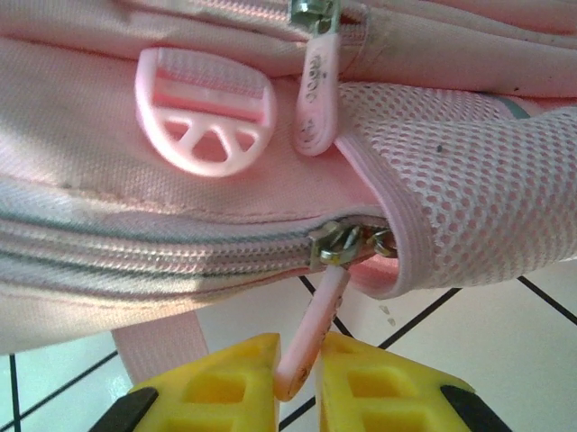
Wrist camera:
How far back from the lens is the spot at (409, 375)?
About 67 mm
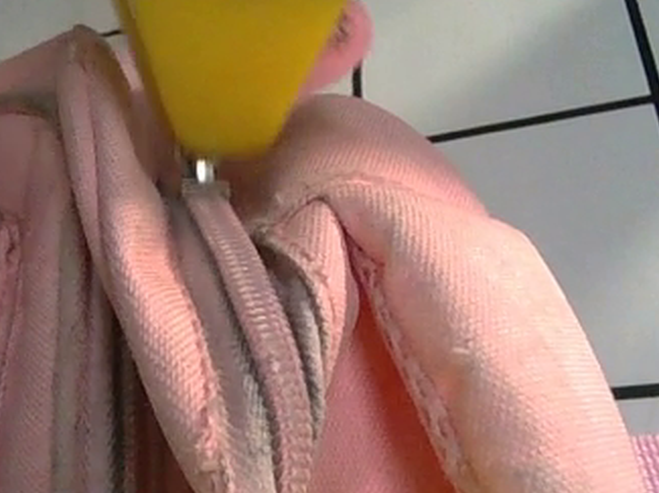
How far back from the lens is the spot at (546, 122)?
About 284 mm
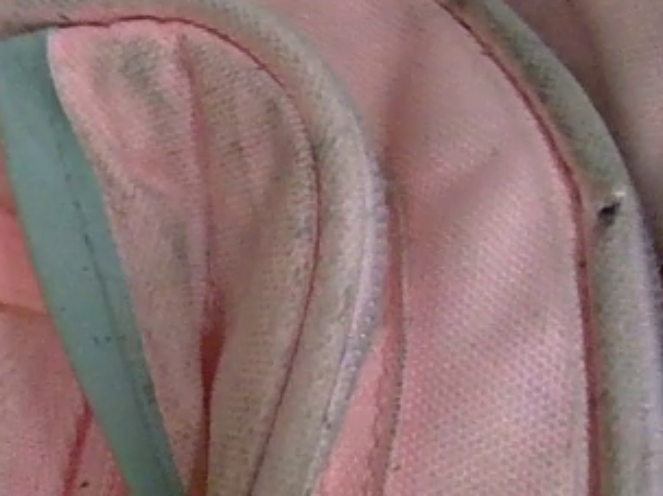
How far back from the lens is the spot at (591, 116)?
About 102 mm
